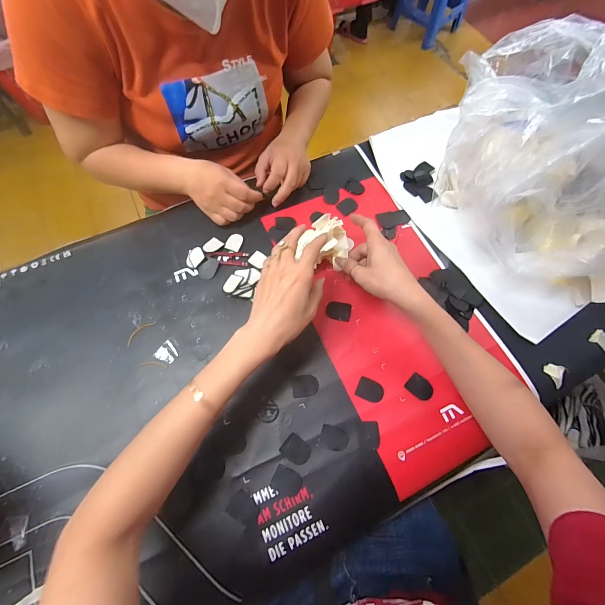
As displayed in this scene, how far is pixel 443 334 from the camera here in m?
0.337

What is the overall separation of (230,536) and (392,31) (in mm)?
2473

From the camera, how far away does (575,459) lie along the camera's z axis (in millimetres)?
292

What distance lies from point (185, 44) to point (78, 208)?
1.247 metres

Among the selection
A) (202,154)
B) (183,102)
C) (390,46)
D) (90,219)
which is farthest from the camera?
(390,46)

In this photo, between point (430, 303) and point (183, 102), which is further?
point (183, 102)

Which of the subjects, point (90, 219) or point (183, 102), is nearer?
point (183, 102)

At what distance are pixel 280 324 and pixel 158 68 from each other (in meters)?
0.392

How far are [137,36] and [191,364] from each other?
1.383 ft

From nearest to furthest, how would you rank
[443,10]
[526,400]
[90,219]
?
[526,400] < [90,219] < [443,10]

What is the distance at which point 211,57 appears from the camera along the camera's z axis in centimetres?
43.8

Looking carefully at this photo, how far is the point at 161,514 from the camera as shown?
342mm

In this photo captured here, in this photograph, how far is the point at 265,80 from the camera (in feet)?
1.524

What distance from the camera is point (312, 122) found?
1.775 ft

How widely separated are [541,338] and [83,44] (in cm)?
69.6

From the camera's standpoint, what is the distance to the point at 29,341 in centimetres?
41.3

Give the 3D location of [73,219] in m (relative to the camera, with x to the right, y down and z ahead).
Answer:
(-1.007, -0.364, 1.322)

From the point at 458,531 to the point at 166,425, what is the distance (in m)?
1.149

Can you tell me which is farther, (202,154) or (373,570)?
(202,154)

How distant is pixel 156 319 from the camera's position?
0.429m

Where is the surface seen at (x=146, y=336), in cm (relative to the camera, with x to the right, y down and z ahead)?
(-21.8, 4.7, 42.0)

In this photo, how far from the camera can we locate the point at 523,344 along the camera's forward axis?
1.374ft

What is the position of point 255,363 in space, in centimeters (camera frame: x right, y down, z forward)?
(-4.9, 6.4, 31.3)
